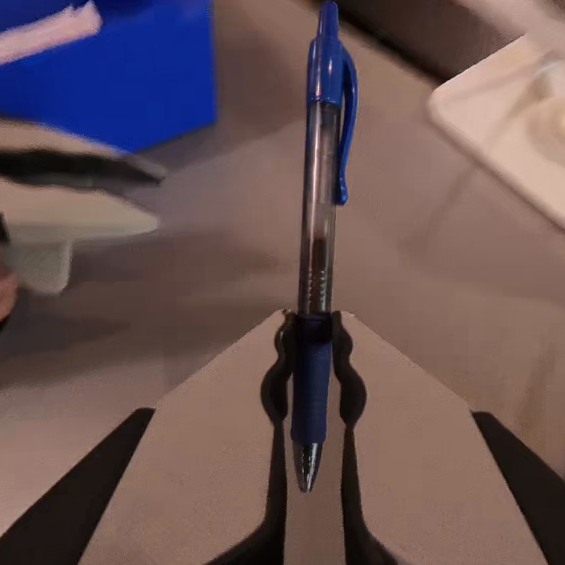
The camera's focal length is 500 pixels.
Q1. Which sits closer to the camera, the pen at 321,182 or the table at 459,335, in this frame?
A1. pen

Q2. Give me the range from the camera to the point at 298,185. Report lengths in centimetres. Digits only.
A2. 40.9

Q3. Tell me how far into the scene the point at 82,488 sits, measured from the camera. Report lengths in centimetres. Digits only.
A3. 7.6

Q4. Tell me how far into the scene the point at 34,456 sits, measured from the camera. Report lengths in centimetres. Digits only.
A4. 30.0

